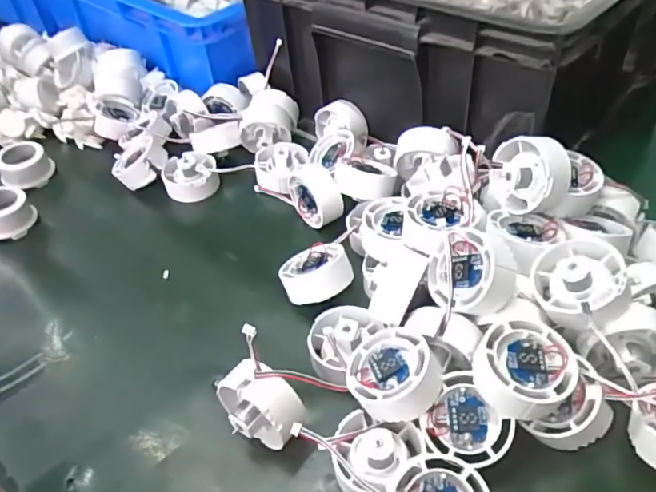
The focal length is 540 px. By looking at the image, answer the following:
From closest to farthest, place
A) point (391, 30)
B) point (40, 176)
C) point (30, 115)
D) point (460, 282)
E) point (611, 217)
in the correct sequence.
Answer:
point (460, 282) < point (611, 217) < point (391, 30) < point (40, 176) < point (30, 115)

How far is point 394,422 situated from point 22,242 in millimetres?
415

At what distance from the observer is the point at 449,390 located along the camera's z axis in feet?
1.06

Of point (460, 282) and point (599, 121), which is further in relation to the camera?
point (599, 121)

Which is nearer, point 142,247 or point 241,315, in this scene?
point 241,315

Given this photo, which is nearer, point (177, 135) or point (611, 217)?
point (611, 217)

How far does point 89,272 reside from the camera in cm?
47.0

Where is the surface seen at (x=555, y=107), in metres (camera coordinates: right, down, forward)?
(0.217, -0.133, 0.512)

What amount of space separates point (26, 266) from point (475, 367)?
0.42 m

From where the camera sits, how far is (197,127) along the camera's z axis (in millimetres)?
594

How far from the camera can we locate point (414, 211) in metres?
0.39

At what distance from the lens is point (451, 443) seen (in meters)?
0.32

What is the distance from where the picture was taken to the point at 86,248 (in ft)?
1.66

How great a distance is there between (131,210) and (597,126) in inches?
19.16

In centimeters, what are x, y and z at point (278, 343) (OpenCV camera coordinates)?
(-4.0, 7.8, 42.9)

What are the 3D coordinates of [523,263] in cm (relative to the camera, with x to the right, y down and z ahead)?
(13.0, 1.1, 35.6)

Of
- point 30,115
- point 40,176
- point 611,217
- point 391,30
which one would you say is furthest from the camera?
point 30,115

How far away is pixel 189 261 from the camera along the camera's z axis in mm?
481

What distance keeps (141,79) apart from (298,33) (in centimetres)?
21.8

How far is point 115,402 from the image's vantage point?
382 mm

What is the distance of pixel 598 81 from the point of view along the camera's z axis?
0.51 m

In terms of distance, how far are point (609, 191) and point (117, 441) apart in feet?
1.32

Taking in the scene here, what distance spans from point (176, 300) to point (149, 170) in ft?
0.52
